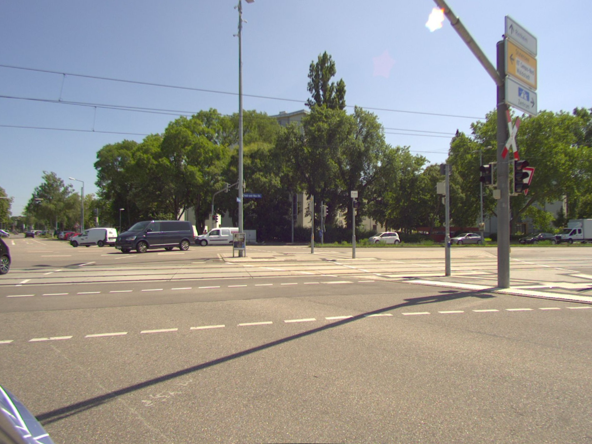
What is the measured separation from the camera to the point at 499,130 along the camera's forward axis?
9329 mm

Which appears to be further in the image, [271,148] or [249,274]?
[271,148]

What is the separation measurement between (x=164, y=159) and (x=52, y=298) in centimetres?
3938

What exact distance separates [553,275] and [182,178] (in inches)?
1852

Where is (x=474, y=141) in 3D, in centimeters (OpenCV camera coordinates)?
(2726, -1200, 5583)

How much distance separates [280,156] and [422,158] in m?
19.6

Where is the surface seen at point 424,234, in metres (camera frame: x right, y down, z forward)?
(17.99, 1.69, 51.45)

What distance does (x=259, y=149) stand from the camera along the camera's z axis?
135 ft

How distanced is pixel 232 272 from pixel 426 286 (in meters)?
7.19

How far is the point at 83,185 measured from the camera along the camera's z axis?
2040 inches

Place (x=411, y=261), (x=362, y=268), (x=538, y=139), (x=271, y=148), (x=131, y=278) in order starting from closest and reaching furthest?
(x=131, y=278), (x=362, y=268), (x=411, y=261), (x=271, y=148), (x=538, y=139)

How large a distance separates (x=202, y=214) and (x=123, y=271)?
3858cm

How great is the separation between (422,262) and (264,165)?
25.7m

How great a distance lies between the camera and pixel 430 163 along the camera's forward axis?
48030 mm

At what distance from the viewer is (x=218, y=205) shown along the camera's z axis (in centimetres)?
4726

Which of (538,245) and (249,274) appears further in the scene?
(538,245)

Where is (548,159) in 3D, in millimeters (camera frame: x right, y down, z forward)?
(33226, -7985, 47925)

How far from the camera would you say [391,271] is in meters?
14.0

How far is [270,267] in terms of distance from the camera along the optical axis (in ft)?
51.6

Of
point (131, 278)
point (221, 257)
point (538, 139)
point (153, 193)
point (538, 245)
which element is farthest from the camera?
point (153, 193)

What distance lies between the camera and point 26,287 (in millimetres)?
10158

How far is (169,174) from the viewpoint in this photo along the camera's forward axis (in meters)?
45.3

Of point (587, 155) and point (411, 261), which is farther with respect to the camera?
point (587, 155)
